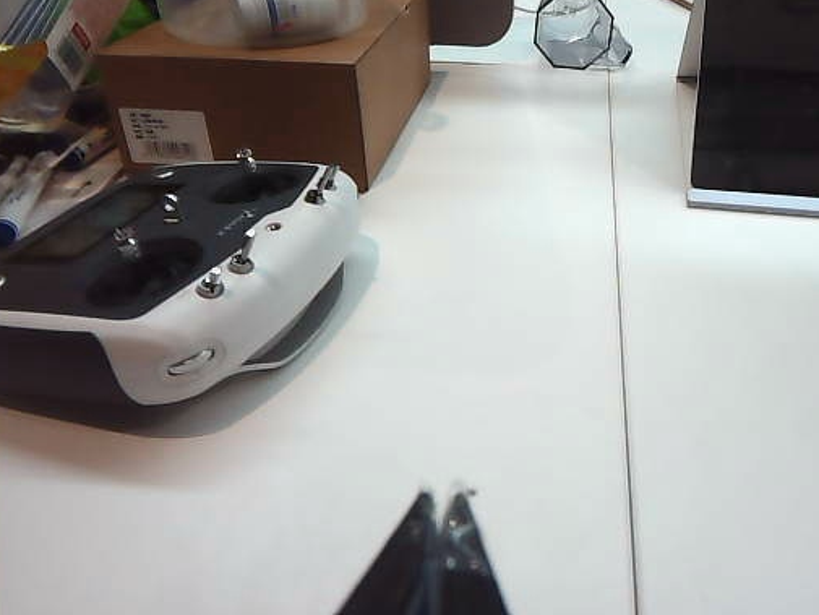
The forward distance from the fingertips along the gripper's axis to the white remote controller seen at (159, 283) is 17.8 cm.
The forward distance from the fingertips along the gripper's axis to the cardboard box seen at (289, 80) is 36.3 cm.
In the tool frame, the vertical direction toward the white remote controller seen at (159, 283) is down.
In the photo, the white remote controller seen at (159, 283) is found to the left of the gripper.
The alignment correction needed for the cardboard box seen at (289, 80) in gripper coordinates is 14.5 cm to the left and 3.4 cm down.
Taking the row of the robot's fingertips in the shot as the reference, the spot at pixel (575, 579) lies below it.
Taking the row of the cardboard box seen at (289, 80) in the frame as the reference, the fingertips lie below it.
